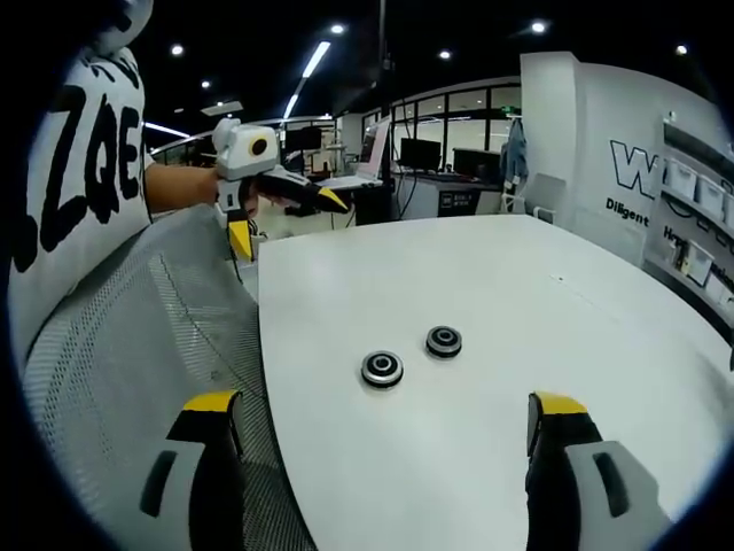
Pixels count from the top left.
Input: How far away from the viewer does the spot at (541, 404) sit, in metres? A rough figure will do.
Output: The spot at (541, 404) sits about 0.08 m away.
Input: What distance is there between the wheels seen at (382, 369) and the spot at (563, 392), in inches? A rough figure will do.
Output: About 9 in, straight-line.
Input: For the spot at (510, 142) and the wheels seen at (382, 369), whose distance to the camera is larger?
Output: The spot at (510, 142) sits farther back.
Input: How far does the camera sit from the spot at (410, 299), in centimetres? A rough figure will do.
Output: Somewhere near 37 cm.
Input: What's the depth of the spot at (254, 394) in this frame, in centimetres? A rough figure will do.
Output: It's 22 cm away.
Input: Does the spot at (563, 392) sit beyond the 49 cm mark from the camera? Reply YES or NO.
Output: NO
